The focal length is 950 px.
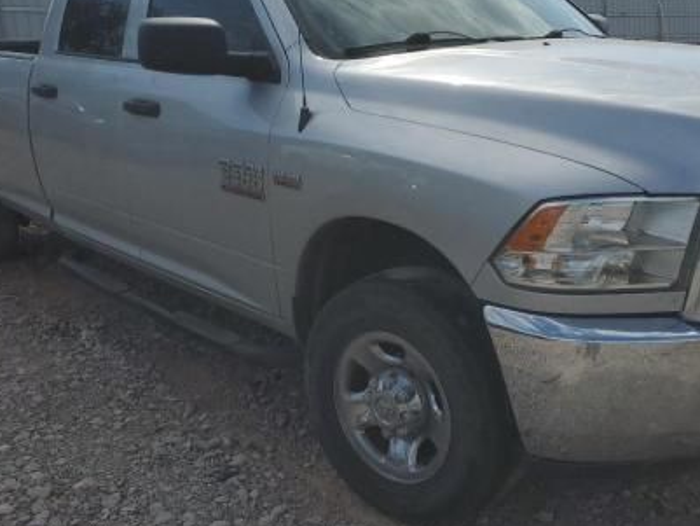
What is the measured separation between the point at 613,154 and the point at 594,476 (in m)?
0.87

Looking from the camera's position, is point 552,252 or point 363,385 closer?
point 552,252

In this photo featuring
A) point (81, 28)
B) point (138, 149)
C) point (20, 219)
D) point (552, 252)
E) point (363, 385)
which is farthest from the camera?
point (20, 219)

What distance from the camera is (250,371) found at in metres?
4.37

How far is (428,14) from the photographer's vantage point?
3550 mm

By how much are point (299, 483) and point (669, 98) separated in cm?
181

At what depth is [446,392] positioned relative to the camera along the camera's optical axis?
2693 mm

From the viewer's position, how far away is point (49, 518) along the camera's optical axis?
323cm

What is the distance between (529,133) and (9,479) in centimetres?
223

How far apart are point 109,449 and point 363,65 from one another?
5.72 feet

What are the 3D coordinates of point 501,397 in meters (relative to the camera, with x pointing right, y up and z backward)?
(0.42, -0.37, -2.65)

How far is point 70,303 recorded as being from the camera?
5.48 metres

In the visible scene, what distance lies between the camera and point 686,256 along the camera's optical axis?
2320 mm

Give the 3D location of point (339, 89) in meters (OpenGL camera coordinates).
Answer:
(-0.03, 0.56, -3.09)

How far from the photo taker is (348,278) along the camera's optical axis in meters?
3.32

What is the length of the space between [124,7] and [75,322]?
1736mm

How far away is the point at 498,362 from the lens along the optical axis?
258cm

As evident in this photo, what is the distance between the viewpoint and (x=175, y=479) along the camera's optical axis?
345cm

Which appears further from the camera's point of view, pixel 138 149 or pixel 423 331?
pixel 138 149

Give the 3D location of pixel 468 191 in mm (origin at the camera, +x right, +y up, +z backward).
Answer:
(317, 191, -2530)

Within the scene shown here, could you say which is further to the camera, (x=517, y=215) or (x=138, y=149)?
(x=138, y=149)

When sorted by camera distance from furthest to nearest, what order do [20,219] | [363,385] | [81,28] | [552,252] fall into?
[20,219] > [81,28] > [363,385] > [552,252]

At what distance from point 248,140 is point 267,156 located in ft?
0.44
